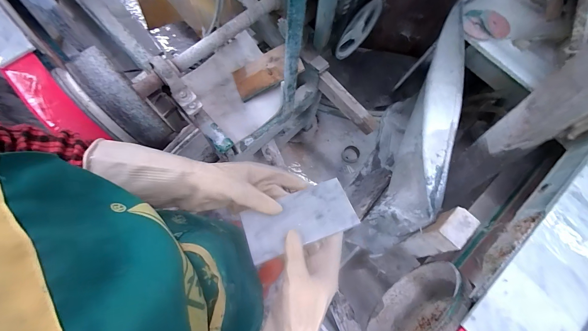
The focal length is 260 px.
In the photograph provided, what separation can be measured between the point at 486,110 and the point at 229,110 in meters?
1.201

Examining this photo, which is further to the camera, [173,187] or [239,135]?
[239,135]

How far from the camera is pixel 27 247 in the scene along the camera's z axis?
166 mm

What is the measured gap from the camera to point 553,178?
57.2 cm

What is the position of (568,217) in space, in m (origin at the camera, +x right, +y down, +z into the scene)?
(0.534, 0.100, 0.506)

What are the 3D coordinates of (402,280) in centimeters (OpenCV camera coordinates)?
(29.7, 31.3, 71.0)

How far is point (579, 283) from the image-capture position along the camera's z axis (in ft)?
1.537

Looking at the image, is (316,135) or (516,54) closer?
(516,54)

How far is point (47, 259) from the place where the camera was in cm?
17.3

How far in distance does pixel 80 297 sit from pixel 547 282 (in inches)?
26.49

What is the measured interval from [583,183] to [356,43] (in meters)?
0.719

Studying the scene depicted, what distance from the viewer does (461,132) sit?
1182 mm

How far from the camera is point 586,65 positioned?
20.35 inches

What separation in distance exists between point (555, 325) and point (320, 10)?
871 millimetres

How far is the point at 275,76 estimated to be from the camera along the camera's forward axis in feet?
2.935

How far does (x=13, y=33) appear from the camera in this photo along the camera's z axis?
546mm

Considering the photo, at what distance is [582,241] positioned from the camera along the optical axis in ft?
1.627

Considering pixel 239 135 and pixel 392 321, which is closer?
pixel 392 321

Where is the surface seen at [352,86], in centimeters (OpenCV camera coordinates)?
(33.8, -45.5, 149.9)

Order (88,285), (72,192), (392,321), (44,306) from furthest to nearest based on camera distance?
1. (392,321)
2. (72,192)
3. (88,285)
4. (44,306)

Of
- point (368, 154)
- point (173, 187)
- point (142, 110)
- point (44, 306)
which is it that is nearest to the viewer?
point (44, 306)

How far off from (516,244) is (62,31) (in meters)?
1.361

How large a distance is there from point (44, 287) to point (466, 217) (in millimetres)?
623
